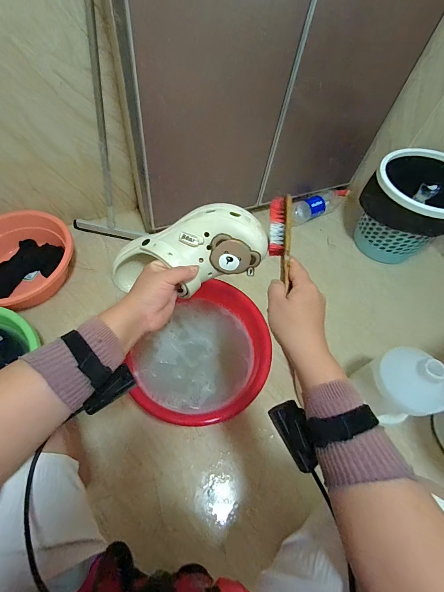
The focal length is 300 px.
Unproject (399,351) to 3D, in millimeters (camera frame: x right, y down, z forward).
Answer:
(356, 107, 679)

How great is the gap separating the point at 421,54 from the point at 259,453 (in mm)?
1087

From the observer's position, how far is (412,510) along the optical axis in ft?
0.943

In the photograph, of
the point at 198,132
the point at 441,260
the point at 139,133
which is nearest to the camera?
the point at 139,133

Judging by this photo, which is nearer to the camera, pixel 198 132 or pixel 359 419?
pixel 359 419

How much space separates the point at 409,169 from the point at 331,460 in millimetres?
993

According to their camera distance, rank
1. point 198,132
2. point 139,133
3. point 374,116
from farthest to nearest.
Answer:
point 374,116 → point 198,132 → point 139,133

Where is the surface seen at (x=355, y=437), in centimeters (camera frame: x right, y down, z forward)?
(12.2, 12.9, 31.4)

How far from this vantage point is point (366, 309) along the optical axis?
966mm

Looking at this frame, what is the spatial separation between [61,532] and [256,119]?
2.979ft

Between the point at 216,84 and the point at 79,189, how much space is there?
21.33 inches

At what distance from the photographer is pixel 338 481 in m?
0.320

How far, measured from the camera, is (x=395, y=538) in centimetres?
28.5

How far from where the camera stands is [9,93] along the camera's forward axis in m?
0.664

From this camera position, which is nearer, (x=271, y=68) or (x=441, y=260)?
(x=271, y=68)

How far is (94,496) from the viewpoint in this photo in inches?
26.90

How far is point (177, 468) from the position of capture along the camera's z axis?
73.3 centimetres

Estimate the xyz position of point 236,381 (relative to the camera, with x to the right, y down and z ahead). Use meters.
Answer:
(0.027, 0.200, 0.764)

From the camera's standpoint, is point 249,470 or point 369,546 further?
point 249,470

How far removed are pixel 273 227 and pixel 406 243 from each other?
694 millimetres

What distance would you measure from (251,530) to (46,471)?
0.494m

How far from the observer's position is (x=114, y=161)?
918 mm

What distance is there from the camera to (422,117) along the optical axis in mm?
871
